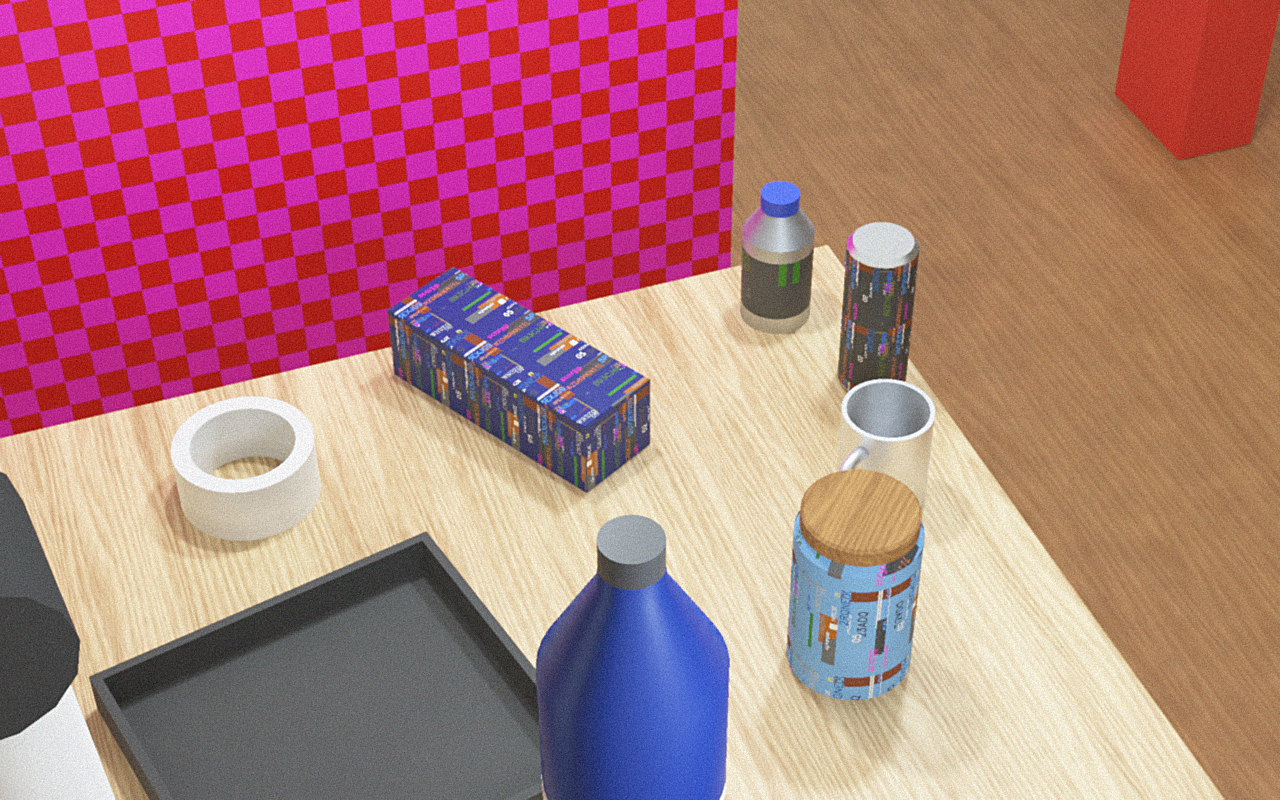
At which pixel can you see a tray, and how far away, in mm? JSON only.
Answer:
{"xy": [336, 694], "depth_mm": 1425}

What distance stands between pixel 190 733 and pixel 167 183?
57.6 centimetres

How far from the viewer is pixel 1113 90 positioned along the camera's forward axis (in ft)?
10.15

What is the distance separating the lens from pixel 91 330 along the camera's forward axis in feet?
6.14

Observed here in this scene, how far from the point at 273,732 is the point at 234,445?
27.1cm

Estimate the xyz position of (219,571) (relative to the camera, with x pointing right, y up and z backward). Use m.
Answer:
(-0.295, -0.121, -1.515)

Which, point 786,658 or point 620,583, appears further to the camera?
point 786,658

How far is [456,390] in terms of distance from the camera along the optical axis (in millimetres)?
1621

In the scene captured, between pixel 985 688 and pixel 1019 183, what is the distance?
5.243 ft

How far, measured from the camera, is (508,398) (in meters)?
1.58

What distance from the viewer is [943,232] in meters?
2.84

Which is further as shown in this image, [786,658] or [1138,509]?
[1138,509]

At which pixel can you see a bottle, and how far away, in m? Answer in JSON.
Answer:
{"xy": [633, 682], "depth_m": 0.936}

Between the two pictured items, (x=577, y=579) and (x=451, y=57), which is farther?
(x=451, y=57)

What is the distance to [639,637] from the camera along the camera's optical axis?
36.67 inches

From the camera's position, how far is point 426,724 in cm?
140.5

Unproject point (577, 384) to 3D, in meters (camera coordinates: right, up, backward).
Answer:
(-0.045, 0.011, -1.562)

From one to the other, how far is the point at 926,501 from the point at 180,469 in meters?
0.54

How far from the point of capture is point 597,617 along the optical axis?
93.5cm
